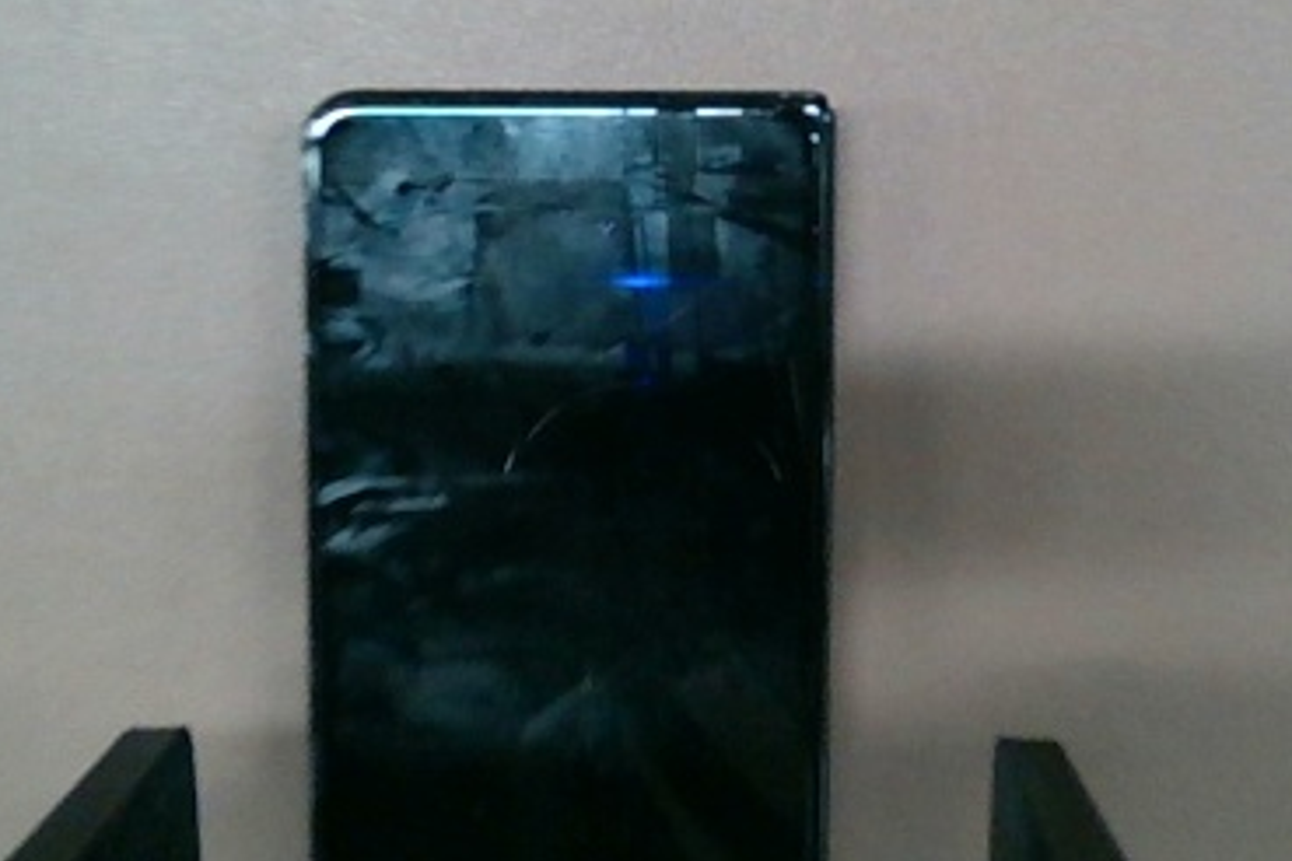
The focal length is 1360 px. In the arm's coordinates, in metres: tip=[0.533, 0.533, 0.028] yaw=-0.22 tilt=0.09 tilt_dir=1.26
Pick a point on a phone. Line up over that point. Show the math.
Phone: at (568, 589)
Going straight down, the gripper lands at: (613, 714)
Error right in the image ≈ -0.006 m
Error up in the image ≈ 0.017 m
Image right, in the arm's axes = (cos(yaw), sin(yaw)) = (cos(-0.22), sin(-0.22)) = (0.976, -0.218)
Image up, in the arm's axes = (-sin(yaw), cos(yaw)) = (0.218, 0.976)
Move = error right * image right + error up * image up = -0.006 * (0.976, -0.218) + 0.017 * (0.218, 0.976) = (-0.002, 0.018) m
Goal = tip + move = (0.533, 0.533) + (-0.002, 0.018) = (0.531, 0.551) m
Length of the move = sqrt((-0.002)^2 + 0.018^2) = 0.018 m
Lined up before moving (within 0.02 m)? 0.018 < 0.02, so yes
